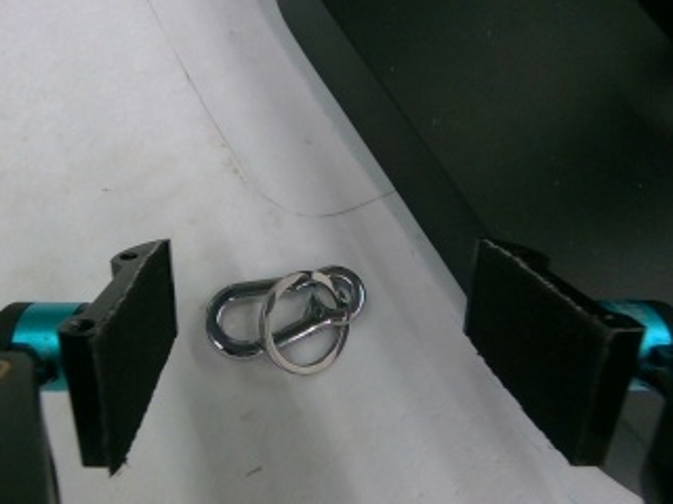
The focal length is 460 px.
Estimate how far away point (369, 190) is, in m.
0.155
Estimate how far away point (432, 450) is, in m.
0.133
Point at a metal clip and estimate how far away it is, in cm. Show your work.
Location: (337, 278)
Edge pixels: (210, 340), (357, 313)
Apparent size = √((357 - 210)² + (340 - 313)²) = 149 px
Real size ≈ 4.4 cm
Depth = focal length · real size / apparent size = 460 · 4.4 / 149 = 13.6 cm
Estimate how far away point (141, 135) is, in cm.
15.6
